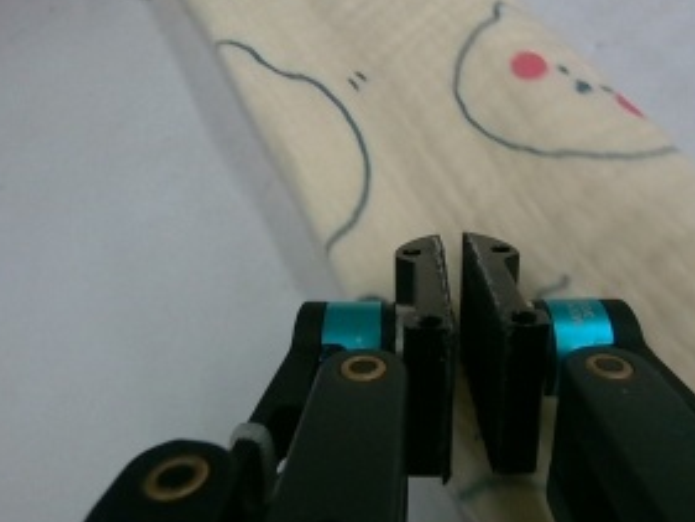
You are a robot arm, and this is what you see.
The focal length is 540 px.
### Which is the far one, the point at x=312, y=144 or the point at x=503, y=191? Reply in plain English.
It's the point at x=312, y=144.

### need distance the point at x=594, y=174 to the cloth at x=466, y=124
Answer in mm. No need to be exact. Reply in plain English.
36 mm or so.

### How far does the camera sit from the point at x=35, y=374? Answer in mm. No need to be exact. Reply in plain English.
Its depth is about 146 mm.

